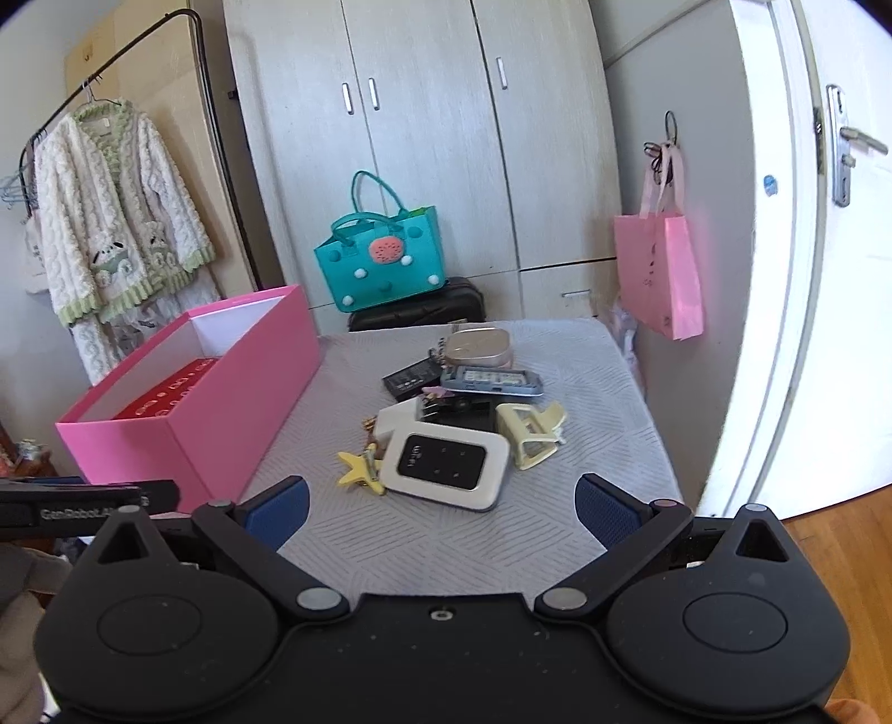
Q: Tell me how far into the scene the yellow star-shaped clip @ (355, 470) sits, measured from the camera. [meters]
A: I'd estimate 0.325 meters.
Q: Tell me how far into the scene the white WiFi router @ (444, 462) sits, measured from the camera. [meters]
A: I'd estimate 0.303 meters.
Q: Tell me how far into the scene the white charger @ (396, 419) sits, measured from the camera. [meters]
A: I'd estimate 0.358 meters.
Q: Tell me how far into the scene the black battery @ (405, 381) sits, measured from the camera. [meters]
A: I'd estimate 0.449 meters.
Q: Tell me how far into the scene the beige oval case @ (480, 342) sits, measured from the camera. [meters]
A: I'd estimate 0.460 meters.
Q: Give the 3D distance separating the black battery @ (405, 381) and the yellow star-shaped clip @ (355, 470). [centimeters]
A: I get 14.7 centimeters.
